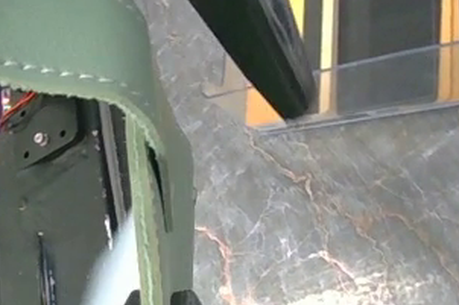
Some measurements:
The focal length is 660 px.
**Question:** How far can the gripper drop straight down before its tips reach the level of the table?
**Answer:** The tips are 8.5 inches up.

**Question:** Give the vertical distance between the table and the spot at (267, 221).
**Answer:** Its height is 0.0 inches.

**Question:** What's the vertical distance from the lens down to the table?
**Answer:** It's 13.2 inches up.

